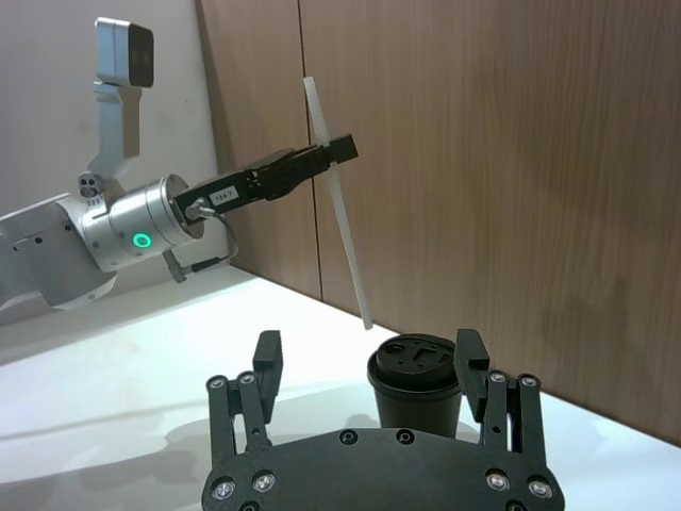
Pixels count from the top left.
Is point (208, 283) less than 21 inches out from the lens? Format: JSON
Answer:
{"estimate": false}
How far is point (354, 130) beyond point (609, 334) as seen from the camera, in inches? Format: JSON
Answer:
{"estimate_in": 7.8}
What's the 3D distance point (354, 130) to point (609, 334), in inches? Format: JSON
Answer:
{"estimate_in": 15.8}
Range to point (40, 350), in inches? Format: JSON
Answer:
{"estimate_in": 28.6}
